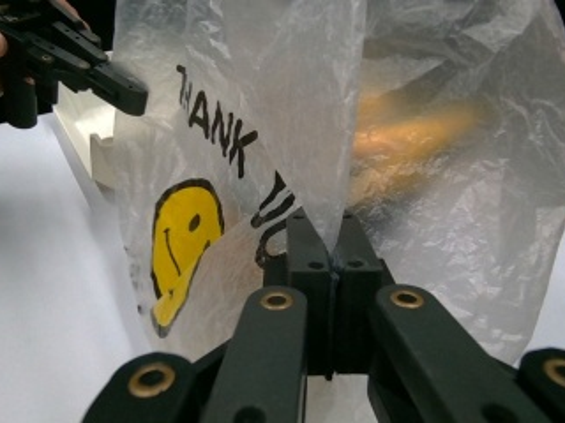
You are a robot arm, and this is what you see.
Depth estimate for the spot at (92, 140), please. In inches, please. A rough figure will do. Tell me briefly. Looks like 15 inches.
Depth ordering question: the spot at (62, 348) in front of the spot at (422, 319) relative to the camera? No
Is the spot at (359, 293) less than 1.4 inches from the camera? No
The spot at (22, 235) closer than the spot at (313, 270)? No
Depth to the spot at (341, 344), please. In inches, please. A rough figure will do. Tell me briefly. About 3 inches from the camera.
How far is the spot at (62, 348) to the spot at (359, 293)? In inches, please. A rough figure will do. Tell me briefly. Close to 12 inches.
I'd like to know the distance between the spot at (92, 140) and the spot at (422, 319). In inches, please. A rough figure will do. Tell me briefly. Roughly 15 inches.
